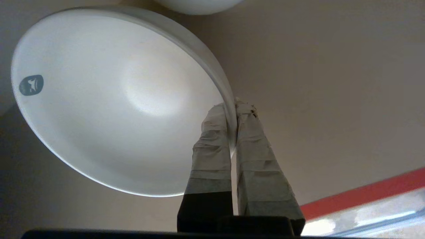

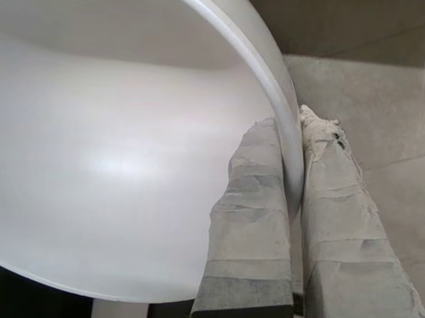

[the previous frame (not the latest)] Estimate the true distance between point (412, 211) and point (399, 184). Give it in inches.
1.4 inches
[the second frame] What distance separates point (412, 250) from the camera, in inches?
49.9 inches
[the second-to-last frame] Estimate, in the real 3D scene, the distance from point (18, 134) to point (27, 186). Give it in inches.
3.1 inches
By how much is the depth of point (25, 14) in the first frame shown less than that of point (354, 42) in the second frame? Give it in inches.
35.0 inches
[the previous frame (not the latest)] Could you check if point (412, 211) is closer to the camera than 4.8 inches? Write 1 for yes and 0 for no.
0
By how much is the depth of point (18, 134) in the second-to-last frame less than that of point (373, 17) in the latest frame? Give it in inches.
29.3 inches
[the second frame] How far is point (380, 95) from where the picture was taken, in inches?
44.4 inches
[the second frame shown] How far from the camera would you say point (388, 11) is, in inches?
41.4 inches
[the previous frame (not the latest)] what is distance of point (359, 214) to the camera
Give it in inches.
11.2 inches
